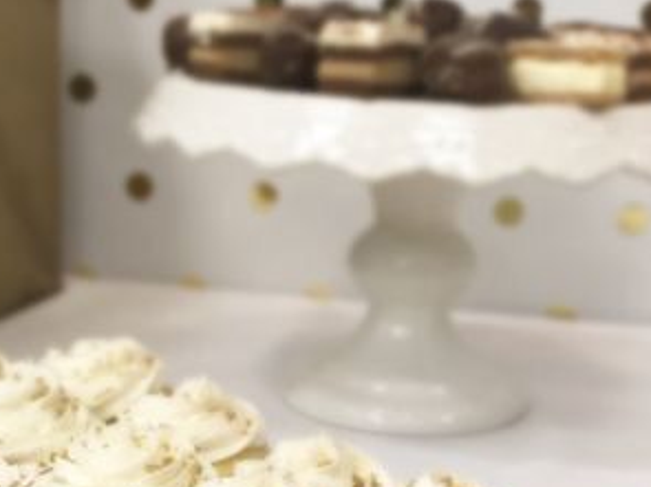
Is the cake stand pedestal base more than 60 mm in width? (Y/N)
Y
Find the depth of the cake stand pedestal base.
~906 mm
